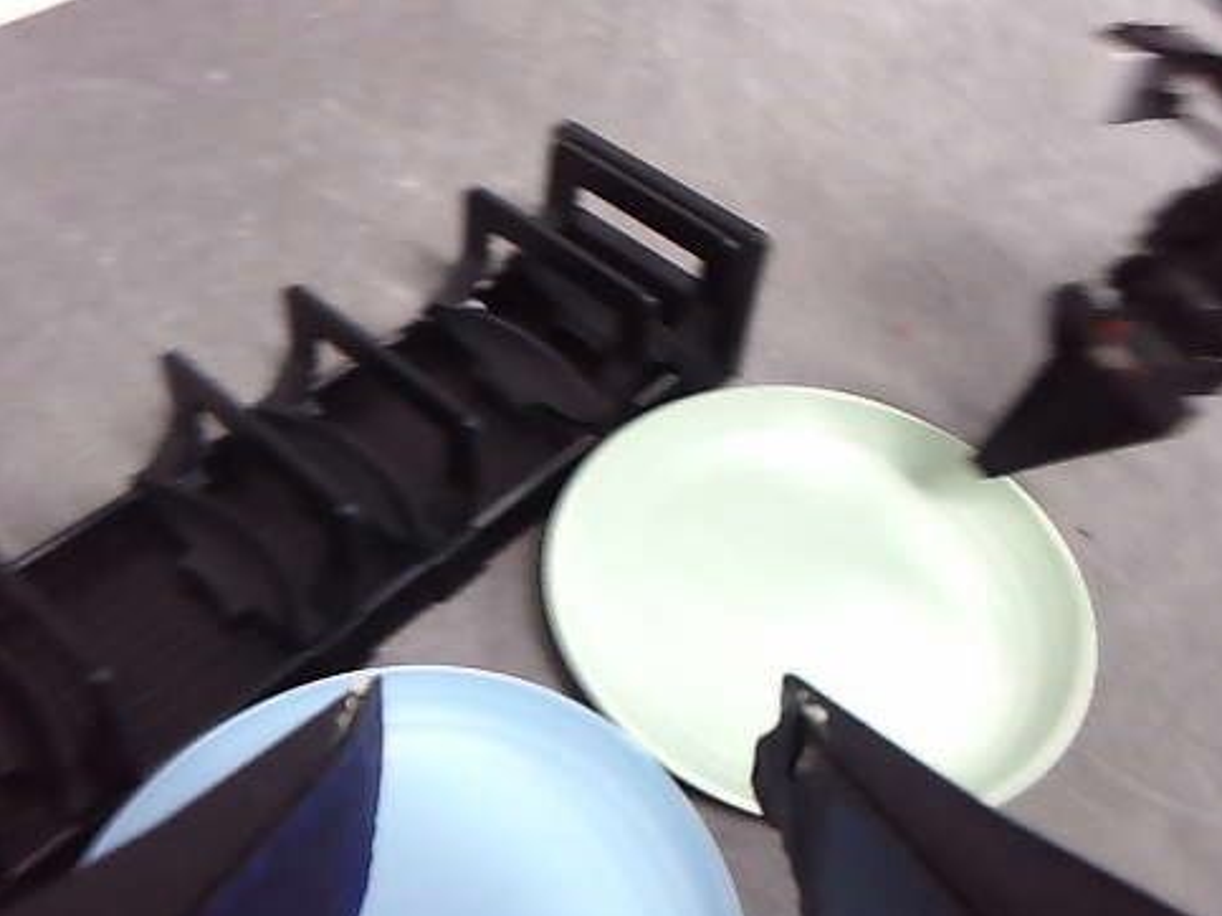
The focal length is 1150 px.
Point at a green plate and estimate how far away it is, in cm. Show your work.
Position in the image: (750, 535)
Edges: (548, 605), (1084, 589)
Span in pixels = √((1084 − 548)² + (605 − 589)²) = 536 px
Real span ≈ 21.0 cm
Distance = focal length × real span / span in pixels = 1150 × 21.0 / 536 = 45.1 cm
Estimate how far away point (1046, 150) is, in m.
0.671
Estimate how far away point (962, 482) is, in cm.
48.3
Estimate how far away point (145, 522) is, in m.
0.449
